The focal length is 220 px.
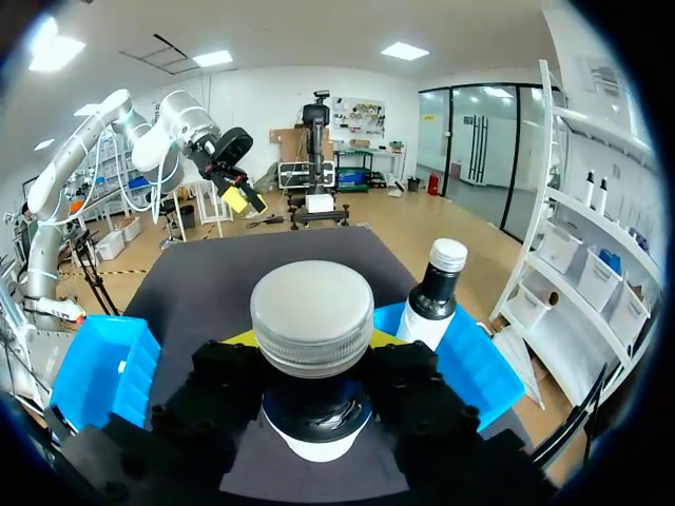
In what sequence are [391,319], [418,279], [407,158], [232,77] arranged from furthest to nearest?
[407,158] → [232,77] → [418,279] → [391,319]

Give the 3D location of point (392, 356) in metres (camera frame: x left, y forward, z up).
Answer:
(-0.026, 0.076, -0.043)

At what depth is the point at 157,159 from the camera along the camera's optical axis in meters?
0.352

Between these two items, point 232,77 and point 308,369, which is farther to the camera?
point 232,77

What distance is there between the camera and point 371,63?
10.042ft

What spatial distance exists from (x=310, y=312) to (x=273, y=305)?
0.014 m

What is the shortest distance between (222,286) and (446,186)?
434.1 centimetres

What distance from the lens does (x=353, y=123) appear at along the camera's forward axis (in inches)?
153.01

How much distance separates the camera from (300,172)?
3.388 metres

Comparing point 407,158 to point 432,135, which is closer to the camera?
point 432,135

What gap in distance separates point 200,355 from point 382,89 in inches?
195.14

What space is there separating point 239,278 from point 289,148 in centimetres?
365.3

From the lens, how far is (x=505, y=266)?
5.967 ft

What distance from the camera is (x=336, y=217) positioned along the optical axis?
2.510 meters

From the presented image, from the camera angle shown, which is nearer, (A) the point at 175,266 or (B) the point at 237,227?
(A) the point at 175,266

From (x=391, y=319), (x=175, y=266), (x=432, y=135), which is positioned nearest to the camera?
(x=391, y=319)

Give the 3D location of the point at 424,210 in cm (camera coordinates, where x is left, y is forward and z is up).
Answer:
(-150.4, 313.5, 56.0)

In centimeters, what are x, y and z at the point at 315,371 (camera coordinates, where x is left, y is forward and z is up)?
(0.3, 6.8, -4.3)

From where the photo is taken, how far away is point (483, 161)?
2.746 m

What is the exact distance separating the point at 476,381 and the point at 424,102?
5136 mm

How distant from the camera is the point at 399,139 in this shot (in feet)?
13.710

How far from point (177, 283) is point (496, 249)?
9.707 feet

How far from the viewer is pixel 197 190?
2.428 m
